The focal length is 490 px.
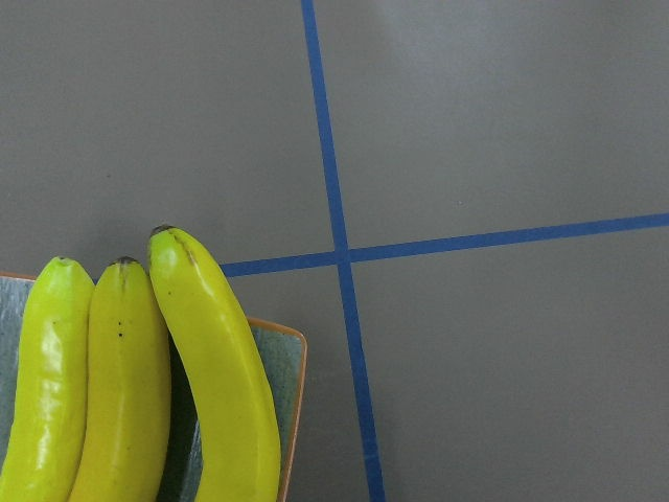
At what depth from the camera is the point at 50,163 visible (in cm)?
36.2

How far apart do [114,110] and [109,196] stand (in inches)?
2.80

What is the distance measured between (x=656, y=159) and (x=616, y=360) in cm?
17.2

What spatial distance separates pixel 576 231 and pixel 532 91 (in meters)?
0.124

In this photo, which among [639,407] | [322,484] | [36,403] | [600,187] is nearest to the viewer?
[36,403]

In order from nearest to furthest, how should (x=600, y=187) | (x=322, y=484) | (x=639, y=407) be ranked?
(x=322, y=484), (x=639, y=407), (x=600, y=187)

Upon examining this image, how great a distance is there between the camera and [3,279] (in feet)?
0.912

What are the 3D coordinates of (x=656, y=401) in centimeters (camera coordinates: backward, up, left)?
(-34.7, -10.6, -23.2)

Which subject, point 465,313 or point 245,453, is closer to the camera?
point 245,453

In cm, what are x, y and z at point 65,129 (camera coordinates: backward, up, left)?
(-37.0, 9.5, 20.6)

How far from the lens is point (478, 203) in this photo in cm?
37.7

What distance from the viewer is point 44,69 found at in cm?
38.2

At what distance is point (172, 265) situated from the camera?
255 millimetres

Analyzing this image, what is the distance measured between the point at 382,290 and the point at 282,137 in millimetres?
142

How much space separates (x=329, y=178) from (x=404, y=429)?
7.48 inches

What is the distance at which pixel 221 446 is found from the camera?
0.792 feet

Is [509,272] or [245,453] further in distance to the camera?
[509,272]

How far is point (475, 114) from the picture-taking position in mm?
396

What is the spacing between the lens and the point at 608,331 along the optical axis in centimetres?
35.7

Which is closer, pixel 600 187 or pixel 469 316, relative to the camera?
pixel 469 316

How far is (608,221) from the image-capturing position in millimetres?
380

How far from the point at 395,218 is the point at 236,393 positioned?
18.5 cm

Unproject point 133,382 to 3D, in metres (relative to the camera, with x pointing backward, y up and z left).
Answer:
(-0.249, -0.066, 0.103)
